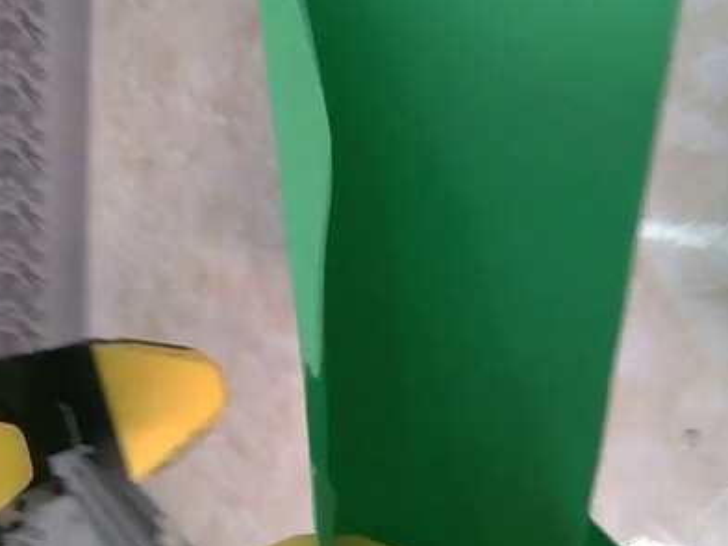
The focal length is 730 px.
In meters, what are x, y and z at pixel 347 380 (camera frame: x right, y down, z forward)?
(-0.002, 0.014, 0.095)

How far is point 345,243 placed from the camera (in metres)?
0.095

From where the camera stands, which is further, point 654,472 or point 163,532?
point 163,532

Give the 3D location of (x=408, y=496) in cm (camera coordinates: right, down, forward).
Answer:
(0.6, 3.0, 9.7)

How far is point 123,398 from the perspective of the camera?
0.270 m

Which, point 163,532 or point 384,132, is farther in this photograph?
point 163,532

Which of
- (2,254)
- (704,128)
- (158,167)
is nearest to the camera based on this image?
(704,128)

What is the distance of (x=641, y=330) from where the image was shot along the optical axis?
0.223 m

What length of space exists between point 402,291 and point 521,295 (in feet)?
0.051

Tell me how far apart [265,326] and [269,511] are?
105 mm

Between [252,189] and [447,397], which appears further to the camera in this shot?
[252,189]

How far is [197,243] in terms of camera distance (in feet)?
1.564

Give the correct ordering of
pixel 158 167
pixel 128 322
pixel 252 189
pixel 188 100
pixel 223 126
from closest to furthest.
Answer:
pixel 252 189 < pixel 223 126 < pixel 188 100 < pixel 158 167 < pixel 128 322

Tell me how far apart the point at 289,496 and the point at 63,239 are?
1.372ft

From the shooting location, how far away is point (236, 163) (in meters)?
0.431

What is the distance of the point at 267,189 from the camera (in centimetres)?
40.1

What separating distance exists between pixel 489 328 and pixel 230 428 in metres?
0.369

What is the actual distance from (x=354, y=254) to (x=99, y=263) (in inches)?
23.51

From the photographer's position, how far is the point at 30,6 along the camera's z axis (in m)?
0.641

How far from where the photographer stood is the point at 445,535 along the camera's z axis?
98 mm

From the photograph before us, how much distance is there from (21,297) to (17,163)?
0.411 ft

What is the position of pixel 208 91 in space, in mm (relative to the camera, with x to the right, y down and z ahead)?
(-99, -115, 459)

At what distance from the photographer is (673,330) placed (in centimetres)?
21.5
